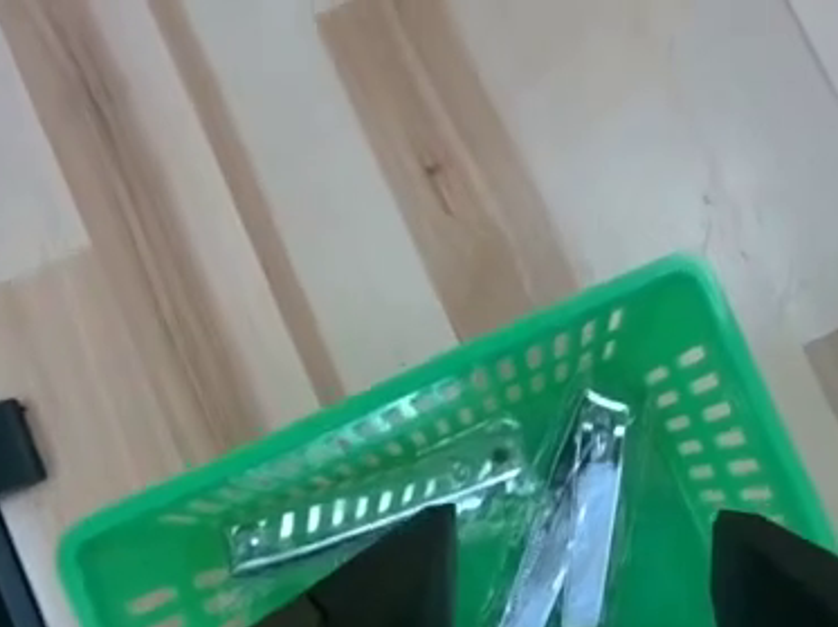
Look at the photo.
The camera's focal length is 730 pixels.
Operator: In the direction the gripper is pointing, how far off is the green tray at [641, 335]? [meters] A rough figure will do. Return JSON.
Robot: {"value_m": 0.08}
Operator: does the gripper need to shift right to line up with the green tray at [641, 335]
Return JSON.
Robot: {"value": true}
